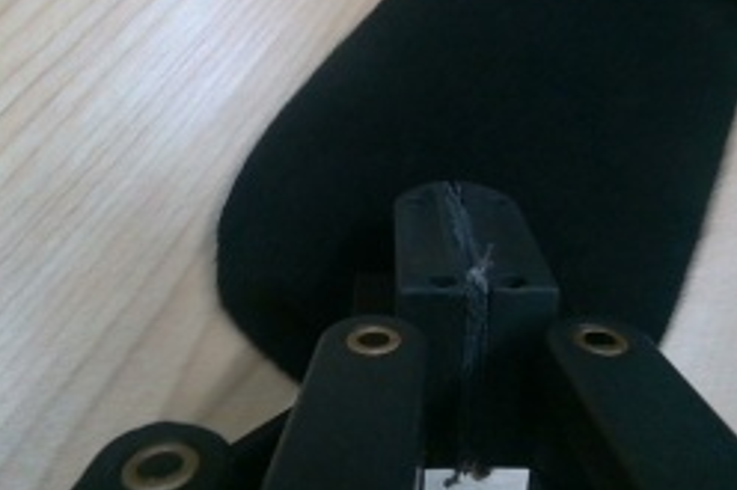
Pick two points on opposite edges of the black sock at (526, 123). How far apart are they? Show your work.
Actual size ≈ 8.6 cm
Opposite edges: (387, 0), (685, 264)
Size in pixels = √((685 − 387)² + (264 − 0)²) = 398 px
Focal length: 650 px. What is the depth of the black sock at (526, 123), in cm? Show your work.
Depth = focal length × actual size ÷ size in pixels = 650 × 8.6 ÷ 398 = 14.0 cm
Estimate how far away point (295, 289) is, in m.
0.105
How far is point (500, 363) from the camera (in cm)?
7.9
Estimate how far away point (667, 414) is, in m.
0.061
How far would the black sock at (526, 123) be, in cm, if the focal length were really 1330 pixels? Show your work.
Depth = focal length × actual size ÷ size in pixels = 1330 × 8.6 ÷ 398 = 28.7 cm
